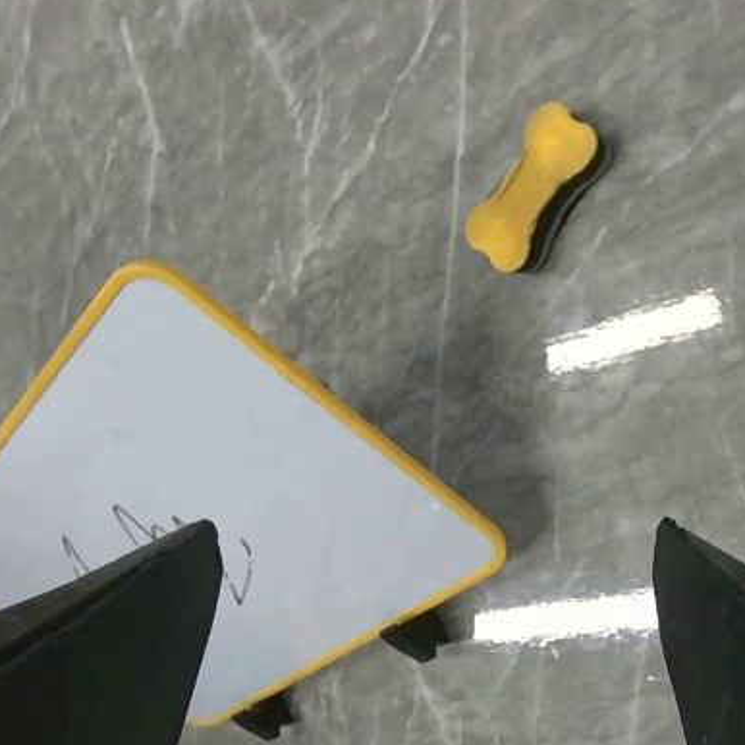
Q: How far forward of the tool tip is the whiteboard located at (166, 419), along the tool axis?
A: 13.9 cm
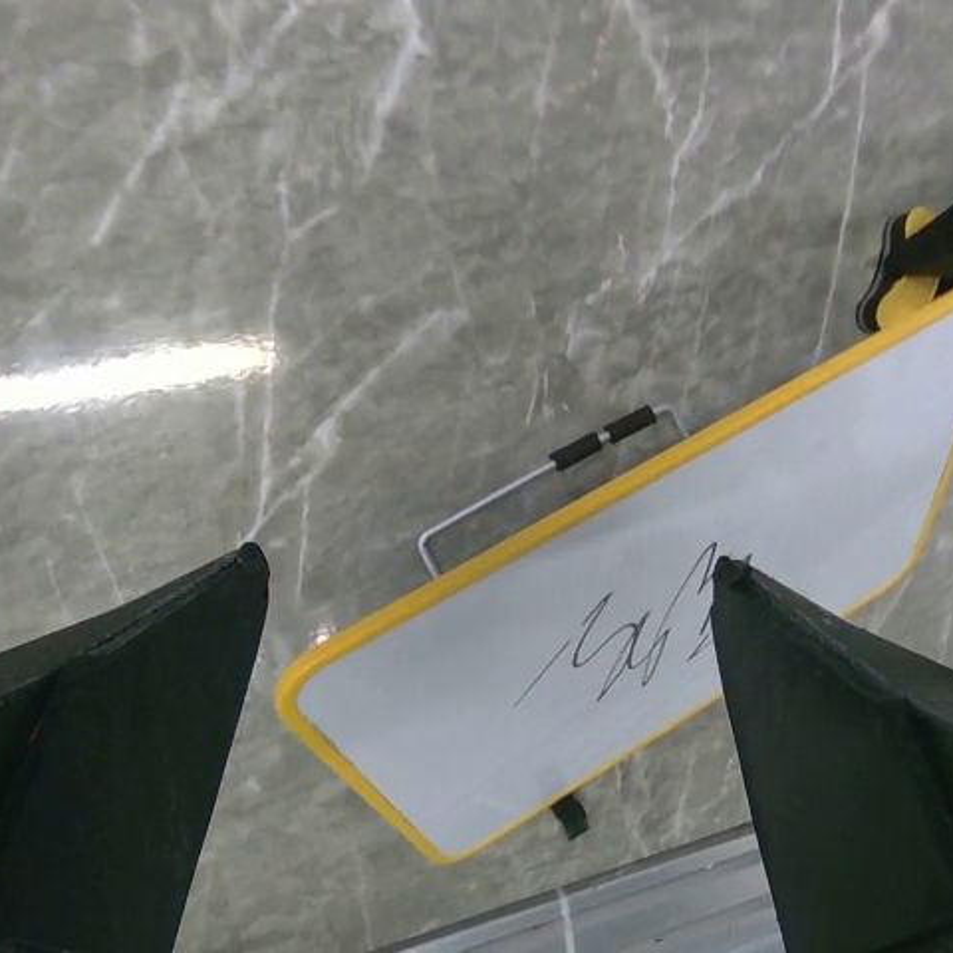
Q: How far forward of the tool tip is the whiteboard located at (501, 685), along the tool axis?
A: 4.3 cm
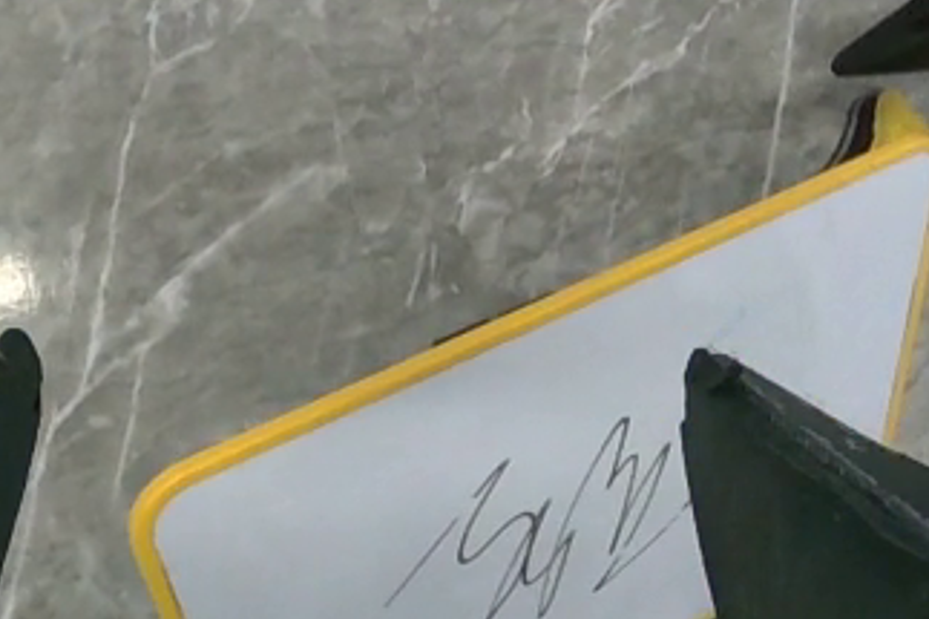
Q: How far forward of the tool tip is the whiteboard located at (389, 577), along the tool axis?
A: 6.3 cm
